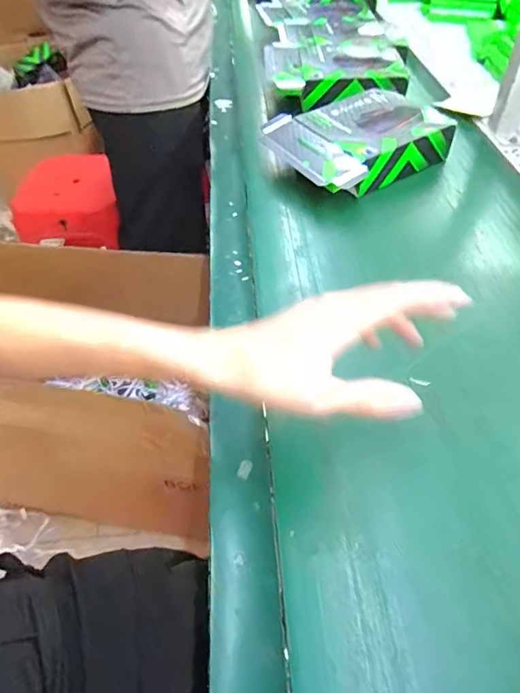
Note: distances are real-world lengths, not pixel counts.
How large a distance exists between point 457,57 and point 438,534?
3.734ft

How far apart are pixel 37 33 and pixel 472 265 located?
8.466ft

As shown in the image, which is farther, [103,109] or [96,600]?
[103,109]

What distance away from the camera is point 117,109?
0.825 m

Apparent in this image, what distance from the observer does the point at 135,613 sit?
1.482 ft

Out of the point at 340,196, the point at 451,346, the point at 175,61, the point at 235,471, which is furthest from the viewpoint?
the point at 175,61

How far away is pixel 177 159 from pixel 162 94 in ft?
0.375

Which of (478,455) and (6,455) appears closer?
(478,455)

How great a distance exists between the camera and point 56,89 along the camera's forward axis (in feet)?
5.539

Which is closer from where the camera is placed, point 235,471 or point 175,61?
point 235,471

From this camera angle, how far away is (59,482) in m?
1.042

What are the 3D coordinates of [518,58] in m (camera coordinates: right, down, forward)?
(0.370, -0.412, 0.623)

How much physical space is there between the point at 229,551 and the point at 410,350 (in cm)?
25.0

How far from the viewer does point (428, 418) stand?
38.9cm

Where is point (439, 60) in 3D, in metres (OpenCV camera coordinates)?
(0.436, -0.693, 1.059)

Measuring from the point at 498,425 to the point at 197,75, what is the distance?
0.819m

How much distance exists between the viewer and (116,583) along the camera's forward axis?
48.7 centimetres

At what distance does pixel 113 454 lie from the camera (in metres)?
0.714

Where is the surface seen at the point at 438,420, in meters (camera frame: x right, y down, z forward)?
(0.159, 0.066, 0.388)

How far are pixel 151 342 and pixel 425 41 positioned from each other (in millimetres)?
1169

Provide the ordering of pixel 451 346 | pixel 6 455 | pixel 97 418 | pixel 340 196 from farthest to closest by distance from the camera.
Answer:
pixel 6 455 → pixel 97 418 → pixel 340 196 → pixel 451 346

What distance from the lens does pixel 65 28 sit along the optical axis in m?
0.763

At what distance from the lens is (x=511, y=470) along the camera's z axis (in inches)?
13.97
